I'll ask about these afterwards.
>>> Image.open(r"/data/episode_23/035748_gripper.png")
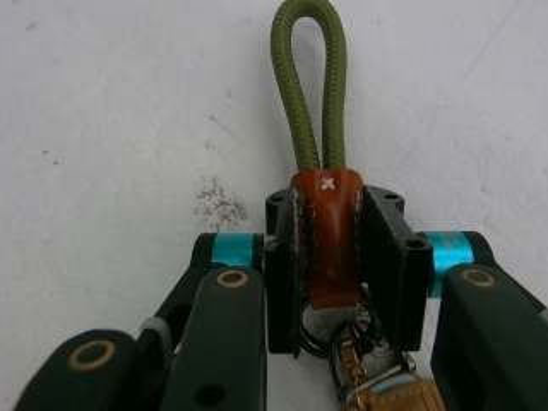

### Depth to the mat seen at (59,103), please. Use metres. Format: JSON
{"estimate_m": 0.142}

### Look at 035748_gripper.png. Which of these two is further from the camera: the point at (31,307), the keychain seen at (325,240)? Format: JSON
{"estimate": "point at (31,307)"}

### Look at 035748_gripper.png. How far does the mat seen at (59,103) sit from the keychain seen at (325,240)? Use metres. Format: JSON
{"estimate_m": 0.116}

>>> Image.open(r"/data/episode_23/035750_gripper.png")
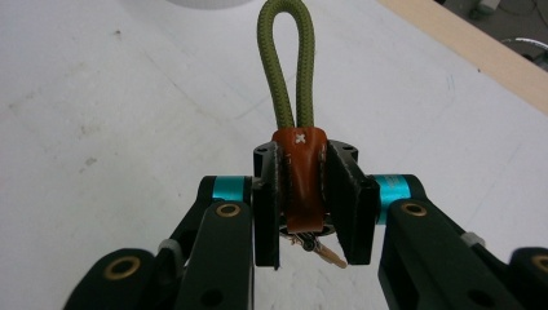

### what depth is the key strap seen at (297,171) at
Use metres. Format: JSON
{"estimate_m": 0.092}

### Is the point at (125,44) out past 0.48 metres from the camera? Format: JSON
{"estimate": false}

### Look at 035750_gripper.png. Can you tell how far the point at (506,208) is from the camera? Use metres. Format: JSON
{"estimate_m": 0.237}

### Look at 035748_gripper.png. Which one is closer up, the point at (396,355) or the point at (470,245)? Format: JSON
{"estimate": "point at (470,245)"}

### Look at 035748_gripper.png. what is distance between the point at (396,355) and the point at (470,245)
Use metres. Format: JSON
{"estimate_m": 0.049}

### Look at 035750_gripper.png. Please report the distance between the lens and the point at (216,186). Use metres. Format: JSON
{"estimate_m": 0.082}

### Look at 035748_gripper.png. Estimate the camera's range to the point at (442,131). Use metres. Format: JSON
{"estimate_m": 0.129}

